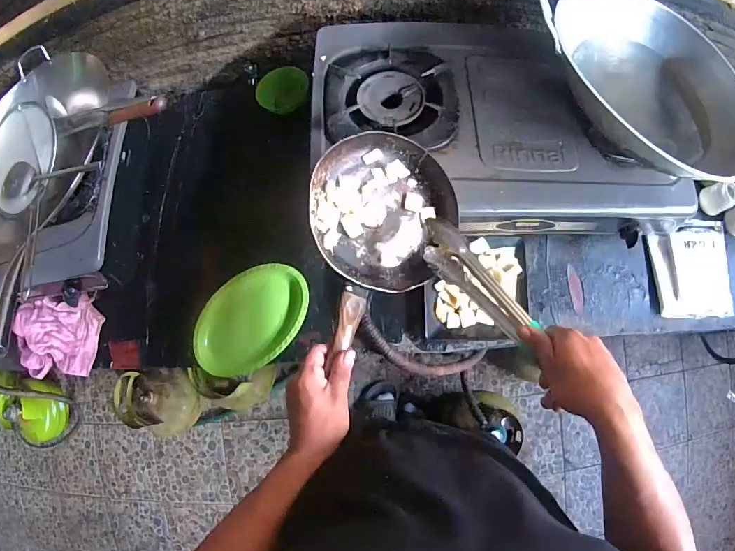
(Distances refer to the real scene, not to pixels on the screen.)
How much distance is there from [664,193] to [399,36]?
0.583m

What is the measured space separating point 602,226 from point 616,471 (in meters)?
0.517

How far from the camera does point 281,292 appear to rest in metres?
0.771

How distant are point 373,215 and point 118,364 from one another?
626mm

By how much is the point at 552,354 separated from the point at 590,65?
1.860ft

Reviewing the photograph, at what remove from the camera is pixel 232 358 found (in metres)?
0.751

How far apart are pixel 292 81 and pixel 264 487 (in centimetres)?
79.9

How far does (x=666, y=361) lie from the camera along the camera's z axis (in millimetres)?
1368

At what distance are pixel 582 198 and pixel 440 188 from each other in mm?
266

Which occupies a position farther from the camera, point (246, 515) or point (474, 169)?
point (474, 169)

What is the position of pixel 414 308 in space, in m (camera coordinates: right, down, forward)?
(0.085, 0.060, 0.775)

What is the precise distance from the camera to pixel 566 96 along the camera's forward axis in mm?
697

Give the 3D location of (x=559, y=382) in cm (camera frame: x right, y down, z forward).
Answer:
(18.9, 10.5, 38.6)

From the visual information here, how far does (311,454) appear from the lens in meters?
0.445

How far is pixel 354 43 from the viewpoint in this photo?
0.716 m

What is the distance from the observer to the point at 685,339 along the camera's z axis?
1.351m

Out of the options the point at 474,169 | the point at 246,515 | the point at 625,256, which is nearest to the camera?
the point at 246,515

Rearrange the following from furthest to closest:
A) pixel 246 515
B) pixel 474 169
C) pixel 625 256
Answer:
pixel 625 256, pixel 474 169, pixel 246 515

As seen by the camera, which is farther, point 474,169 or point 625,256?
point 625,256

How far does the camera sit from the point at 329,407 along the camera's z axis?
0.472 m

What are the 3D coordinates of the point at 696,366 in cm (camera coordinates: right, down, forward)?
(133.7, 34.0, 134.7)

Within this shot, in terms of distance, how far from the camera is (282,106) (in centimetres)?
86.6
